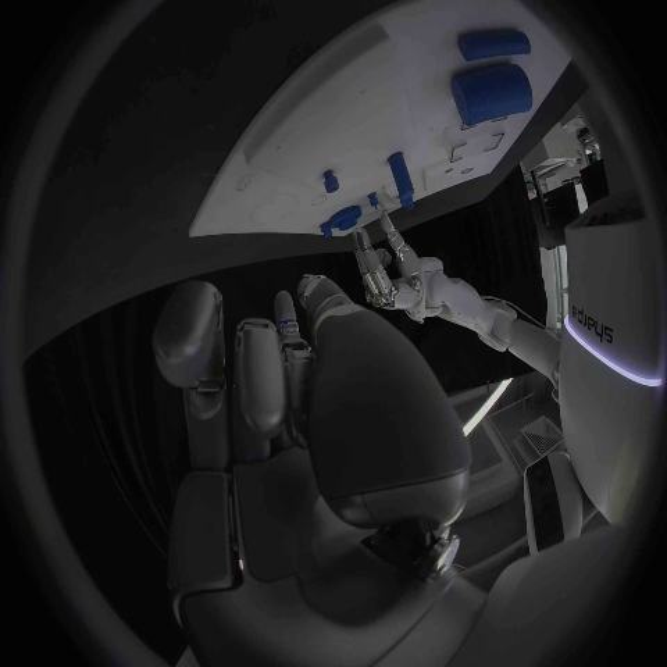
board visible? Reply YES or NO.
YES
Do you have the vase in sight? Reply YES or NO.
NO
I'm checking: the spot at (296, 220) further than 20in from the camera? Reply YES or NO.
NO
